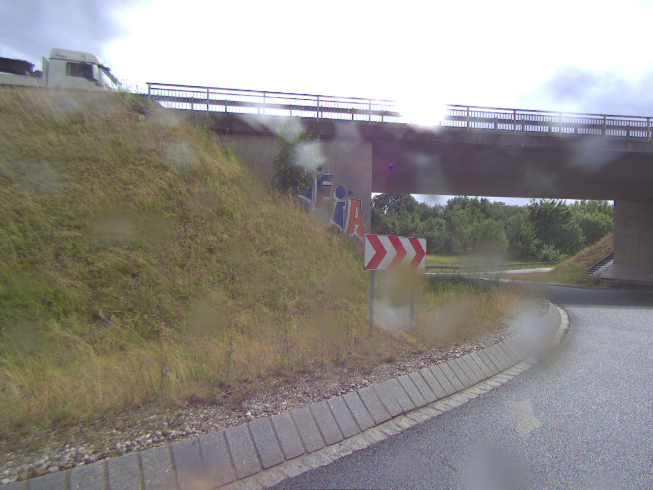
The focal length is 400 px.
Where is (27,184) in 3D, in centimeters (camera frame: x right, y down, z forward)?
(-650, -125, 899)

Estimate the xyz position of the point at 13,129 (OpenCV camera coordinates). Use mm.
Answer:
(-8395, -2991, 11133)

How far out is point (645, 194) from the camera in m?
26.5

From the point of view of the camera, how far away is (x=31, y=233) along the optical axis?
7332mm

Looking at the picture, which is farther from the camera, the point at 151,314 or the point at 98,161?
the point at 98,161

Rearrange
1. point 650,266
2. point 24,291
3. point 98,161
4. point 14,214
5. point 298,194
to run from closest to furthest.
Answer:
1. point 24,291
2. point 14,214
3. point 98,161
4. point 298,194
5. point 650,266

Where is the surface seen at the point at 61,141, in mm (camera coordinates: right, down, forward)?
(-6772, -2531, 10560)

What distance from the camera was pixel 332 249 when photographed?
11.5 meters

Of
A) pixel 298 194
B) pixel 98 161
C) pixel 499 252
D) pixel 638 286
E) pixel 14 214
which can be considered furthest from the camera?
pixel 499 252

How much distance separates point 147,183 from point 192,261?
2949 millimetres

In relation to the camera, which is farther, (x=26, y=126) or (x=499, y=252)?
(x=499, y=252)

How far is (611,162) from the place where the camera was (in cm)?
1875

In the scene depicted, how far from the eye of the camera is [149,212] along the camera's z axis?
886 cm

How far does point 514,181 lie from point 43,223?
21.4m

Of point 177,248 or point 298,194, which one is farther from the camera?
point 298,194

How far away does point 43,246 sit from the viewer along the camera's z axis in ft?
23.7

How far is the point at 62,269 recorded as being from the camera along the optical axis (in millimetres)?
6777

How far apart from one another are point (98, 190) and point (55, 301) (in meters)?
3.48

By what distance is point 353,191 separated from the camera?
1667 centimetres

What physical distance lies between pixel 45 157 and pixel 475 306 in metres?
10.5

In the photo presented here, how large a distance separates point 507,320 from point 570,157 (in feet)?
49.2

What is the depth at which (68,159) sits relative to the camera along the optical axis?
10.1 metres

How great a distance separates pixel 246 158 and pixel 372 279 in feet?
26.9
